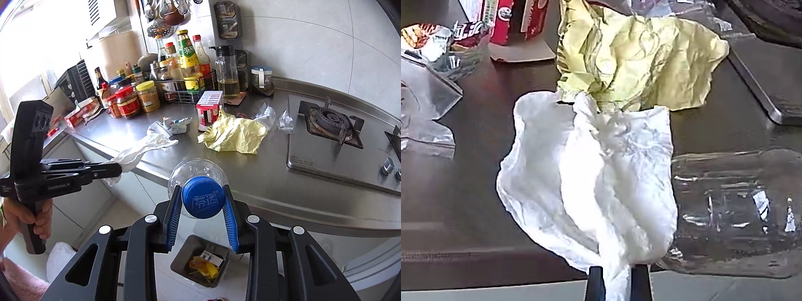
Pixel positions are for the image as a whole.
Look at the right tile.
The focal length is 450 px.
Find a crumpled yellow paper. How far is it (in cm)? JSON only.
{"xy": [641, 55], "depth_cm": 30.6}
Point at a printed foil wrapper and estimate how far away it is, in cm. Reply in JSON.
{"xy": [434, 44], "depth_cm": 23.3}
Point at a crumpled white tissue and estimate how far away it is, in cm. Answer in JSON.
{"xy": [594, 183], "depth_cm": 12.9}
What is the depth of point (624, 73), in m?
0.306
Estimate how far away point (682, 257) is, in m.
0.153
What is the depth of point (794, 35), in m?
0.506
